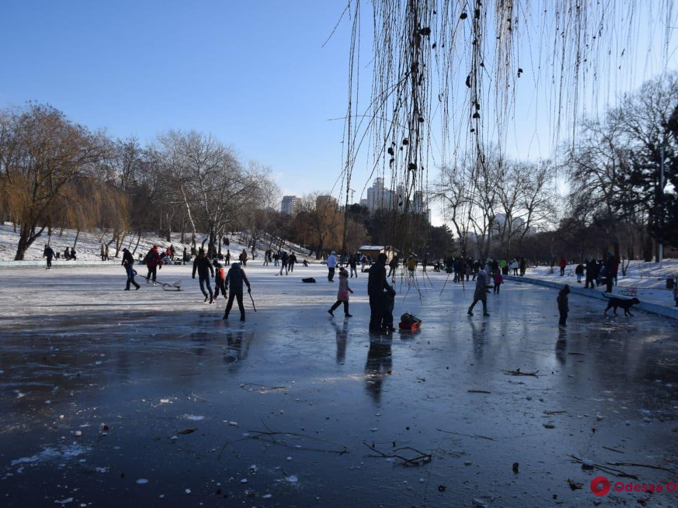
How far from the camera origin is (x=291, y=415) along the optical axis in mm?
4653

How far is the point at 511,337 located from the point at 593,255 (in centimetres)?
6825

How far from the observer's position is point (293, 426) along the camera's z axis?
172 inches

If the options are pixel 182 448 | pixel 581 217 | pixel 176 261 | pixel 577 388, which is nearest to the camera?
pixel 182 448

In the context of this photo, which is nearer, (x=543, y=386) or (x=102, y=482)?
(x=102, y=482)

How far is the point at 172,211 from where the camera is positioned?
63.3 m

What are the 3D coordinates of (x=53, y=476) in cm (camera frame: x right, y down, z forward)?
(-195, 152, 330)

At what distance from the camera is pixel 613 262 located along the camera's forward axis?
2318 cm

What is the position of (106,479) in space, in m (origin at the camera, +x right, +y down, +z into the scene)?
(-1.58, 1.53, 3.28)

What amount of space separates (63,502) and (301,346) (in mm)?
5489

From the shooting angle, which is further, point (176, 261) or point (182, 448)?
point (176, 261)

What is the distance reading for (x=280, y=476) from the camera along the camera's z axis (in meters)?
3.37

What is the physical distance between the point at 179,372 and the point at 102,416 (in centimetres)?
177

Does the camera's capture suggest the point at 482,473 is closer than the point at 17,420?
Yes

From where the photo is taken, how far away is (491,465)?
3.61 metres

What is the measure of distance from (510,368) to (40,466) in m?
5.77

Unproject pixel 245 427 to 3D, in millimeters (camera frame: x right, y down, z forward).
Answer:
(-828, 1545, 4302)

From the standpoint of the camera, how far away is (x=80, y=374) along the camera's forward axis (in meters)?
6.03

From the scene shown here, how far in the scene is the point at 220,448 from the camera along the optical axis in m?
3.84

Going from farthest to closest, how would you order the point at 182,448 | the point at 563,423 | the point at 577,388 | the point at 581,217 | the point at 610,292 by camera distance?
the point at 581,217, the point at 610,292, the point at 577,388, the point at 563,423, the point at 182,448

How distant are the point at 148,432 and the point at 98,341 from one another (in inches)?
190

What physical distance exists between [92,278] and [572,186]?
112 ft

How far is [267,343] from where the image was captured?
28.0 feet
